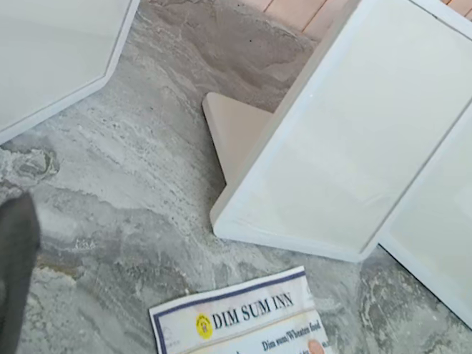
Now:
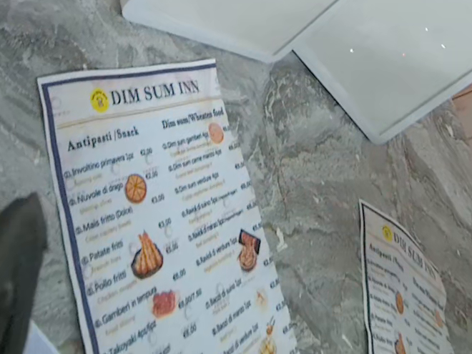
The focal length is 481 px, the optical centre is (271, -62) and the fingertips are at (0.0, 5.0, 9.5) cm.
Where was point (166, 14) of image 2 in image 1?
[253, 226]
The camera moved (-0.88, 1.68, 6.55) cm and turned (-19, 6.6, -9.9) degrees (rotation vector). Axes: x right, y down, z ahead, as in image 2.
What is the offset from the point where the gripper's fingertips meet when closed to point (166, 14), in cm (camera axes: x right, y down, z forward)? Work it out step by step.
Same point in image 1: (253, 226)
Lens distortion: small, but non-square pixels can throw off triangulation
Depth by eye ~ 32.6 cm
Right of the camera ~ -7.1 cm
Down from the camera ~ 4.8 cm
From the fingertips = (right, down, depth) - fingertips = (-7.1, 4.8, 32.6) - (0.0, 5.0, 9.5) = (-7.1, -0.2, 23.1) cm
Would closing now pinch that exact spot? no
